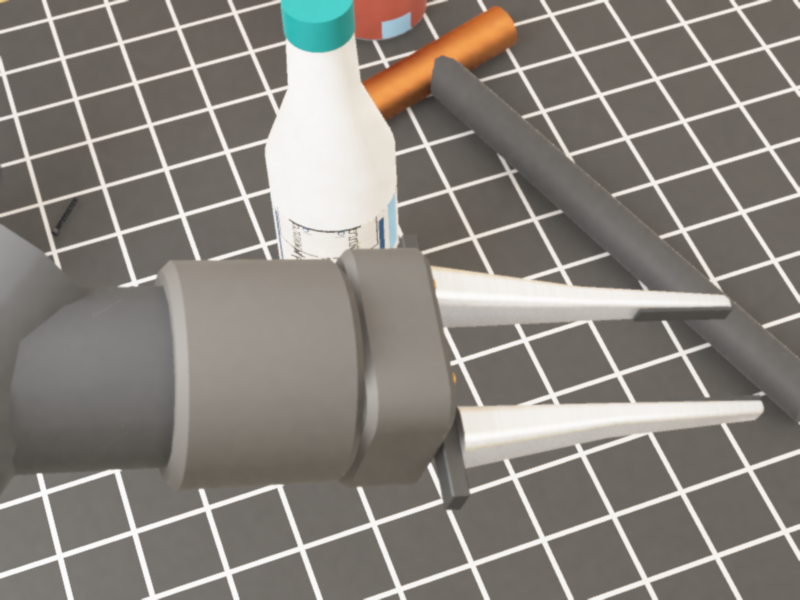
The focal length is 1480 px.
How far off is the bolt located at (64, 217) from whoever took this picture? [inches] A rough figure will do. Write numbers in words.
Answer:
thirty-three inches
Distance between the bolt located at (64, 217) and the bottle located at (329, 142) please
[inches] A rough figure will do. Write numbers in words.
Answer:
ten inches
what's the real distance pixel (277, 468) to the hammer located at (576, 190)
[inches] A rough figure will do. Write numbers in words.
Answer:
sixteen inches
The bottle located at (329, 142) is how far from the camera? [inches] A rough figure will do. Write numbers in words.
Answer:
twenty-six inches
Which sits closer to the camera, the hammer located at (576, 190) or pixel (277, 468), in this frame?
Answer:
pixel (277, 468)
